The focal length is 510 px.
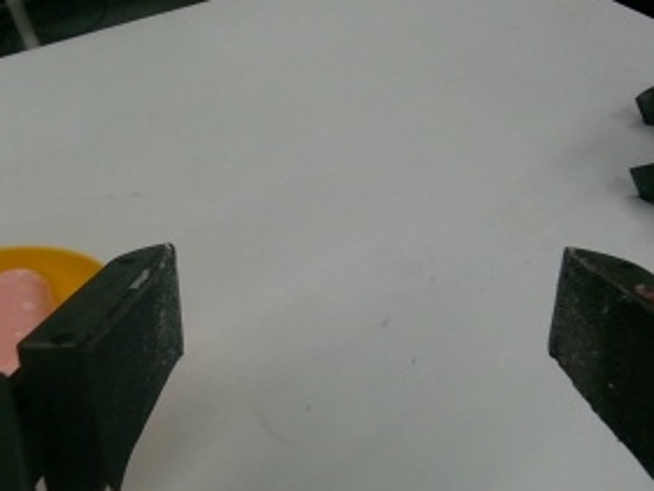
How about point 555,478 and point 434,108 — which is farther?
point 434,108

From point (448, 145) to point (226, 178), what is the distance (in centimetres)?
13.9

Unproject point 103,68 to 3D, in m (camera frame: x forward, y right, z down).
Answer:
(0.351, -0.157, -0.125)

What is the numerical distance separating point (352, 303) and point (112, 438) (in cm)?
17.7

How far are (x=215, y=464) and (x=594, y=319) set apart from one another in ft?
0.510

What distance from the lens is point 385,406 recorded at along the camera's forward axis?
0.692ft

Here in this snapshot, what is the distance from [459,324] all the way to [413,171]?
0.104 metres

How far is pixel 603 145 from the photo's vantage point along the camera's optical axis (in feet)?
1.078

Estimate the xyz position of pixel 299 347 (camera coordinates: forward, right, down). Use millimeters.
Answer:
(226, -13, 46)

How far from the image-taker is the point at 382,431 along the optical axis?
20.4 cm

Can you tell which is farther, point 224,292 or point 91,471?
point 224,292

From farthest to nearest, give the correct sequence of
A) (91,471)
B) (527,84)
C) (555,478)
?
1. (527,84)
2. (555,478)
3. (91,471)

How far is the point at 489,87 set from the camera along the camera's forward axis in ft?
1.190

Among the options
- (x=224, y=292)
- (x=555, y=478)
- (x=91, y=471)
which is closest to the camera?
(x=91, y=471)

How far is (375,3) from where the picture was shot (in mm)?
435

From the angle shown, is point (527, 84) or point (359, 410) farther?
point (527, 84)

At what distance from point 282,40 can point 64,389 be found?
1.204 ft

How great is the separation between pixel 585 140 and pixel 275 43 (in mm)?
231

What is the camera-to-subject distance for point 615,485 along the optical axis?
196mm

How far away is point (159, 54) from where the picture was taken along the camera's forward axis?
366 millimetres

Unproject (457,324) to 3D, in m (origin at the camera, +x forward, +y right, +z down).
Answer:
(0.238, 0.061, 0.037)

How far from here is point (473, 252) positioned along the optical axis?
0.266 m

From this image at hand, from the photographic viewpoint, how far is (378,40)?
1.293ft
